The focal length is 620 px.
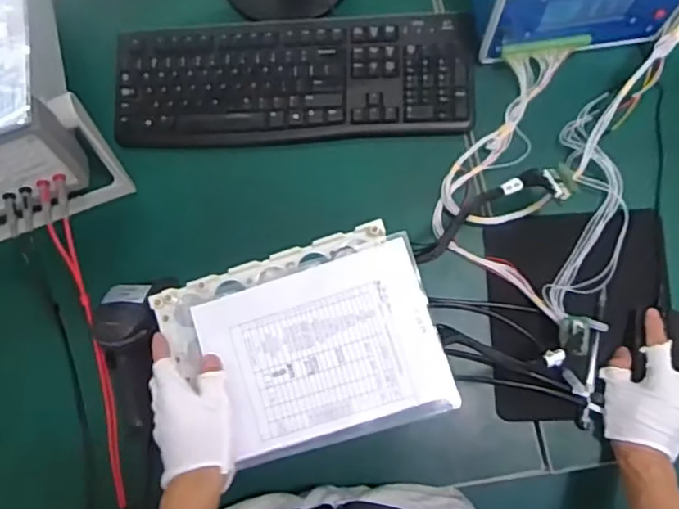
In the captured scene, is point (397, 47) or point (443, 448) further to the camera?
point (397, 47)

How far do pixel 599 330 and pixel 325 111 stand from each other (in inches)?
15.96

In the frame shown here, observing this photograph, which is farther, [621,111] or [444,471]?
[621,111]

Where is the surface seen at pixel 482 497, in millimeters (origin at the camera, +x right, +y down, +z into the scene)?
(199, 341, 839)

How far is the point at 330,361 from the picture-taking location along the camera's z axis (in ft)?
1.841

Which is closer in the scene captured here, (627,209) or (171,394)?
(171,394)

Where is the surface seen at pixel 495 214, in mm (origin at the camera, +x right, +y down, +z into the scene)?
(183, -44, 738)

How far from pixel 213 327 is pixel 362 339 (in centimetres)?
14.1

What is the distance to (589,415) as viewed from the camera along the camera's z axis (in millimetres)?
678

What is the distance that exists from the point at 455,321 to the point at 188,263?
338 mm

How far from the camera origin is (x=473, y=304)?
0.726 metres

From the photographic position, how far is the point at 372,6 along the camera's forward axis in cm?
81.6

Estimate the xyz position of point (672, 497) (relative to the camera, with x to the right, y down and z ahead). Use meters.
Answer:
(0.312, 0.229, 0.573)

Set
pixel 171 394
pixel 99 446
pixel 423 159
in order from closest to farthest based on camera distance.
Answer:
pixel 171 394 → pixel 99 446 → pixel 423 159

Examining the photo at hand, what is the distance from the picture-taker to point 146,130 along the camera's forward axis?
0.777 metres

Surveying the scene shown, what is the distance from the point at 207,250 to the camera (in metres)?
0.778

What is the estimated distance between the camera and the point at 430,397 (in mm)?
542

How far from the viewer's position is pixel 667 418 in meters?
0.634

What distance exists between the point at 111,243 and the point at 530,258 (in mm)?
508

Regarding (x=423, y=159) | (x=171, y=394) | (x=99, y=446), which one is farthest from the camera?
(x=423, y=159)

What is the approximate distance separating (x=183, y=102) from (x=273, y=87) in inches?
4.48

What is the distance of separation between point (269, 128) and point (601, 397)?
492mm

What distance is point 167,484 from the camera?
0.496m
